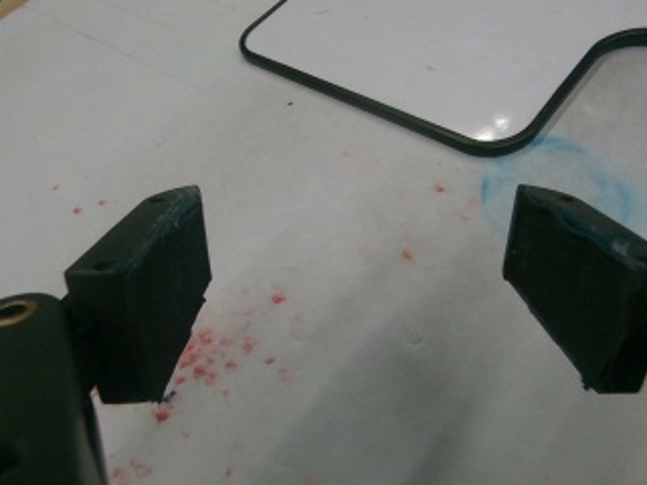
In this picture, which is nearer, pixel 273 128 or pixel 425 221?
pixel 425 221

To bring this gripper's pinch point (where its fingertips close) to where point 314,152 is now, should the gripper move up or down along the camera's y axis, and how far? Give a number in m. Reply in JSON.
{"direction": "up", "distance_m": 0.032}

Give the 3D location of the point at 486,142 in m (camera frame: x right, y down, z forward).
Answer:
(0.059, -0.036, 0.156)

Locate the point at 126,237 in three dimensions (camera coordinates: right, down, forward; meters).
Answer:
(-0.038, -0.001, 0.085)

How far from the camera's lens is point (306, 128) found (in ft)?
0.619

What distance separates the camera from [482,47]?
0.598 feet

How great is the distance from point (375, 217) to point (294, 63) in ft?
0.320

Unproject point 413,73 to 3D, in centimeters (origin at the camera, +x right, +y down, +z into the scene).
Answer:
(3.8, -7.1, 18.4)

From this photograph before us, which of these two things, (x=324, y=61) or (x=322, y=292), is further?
(x=324, y=61)

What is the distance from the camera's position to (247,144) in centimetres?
19.2

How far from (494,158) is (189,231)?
11.1 centimetres

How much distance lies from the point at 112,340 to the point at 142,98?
188 mm

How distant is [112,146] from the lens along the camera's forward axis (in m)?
0.215

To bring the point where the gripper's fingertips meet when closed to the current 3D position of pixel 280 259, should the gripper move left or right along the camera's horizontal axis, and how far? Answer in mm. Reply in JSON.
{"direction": "left", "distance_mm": 23}

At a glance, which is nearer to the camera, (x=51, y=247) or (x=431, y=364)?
(x=431, y=364)

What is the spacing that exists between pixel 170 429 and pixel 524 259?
0.112 meters

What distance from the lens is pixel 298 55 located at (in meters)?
0.211

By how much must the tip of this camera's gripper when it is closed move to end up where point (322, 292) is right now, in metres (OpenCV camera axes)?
(-0.008, 0.021, 0.038)

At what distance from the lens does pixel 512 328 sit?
0.125 meters

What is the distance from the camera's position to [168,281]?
0.090 m

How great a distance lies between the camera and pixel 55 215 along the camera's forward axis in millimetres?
199

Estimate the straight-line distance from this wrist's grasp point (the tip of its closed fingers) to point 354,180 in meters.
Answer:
0.063

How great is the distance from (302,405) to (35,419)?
0.084m

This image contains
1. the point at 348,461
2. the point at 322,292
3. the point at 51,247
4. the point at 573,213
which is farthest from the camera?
the point at 51,247

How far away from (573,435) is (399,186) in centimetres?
9.4

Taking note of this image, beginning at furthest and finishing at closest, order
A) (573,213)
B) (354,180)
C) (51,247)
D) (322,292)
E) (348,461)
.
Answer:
(51,247)
(354,180)
(322,292)
(348,461)
(573,213)

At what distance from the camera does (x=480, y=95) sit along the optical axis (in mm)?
168
